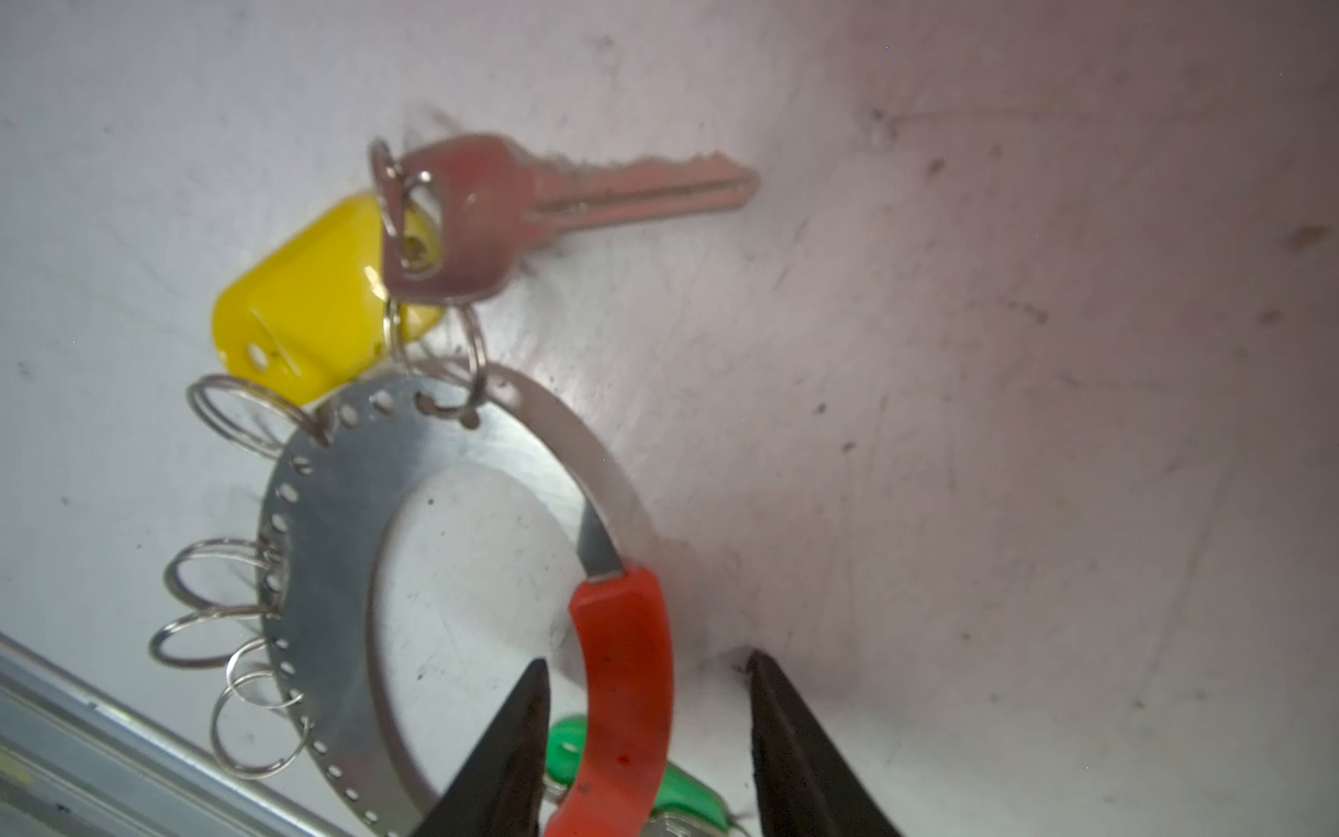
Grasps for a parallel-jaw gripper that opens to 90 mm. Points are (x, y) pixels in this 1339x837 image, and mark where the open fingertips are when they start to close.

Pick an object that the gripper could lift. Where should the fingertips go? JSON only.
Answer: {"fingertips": [[448, 53], [477, 375]]}

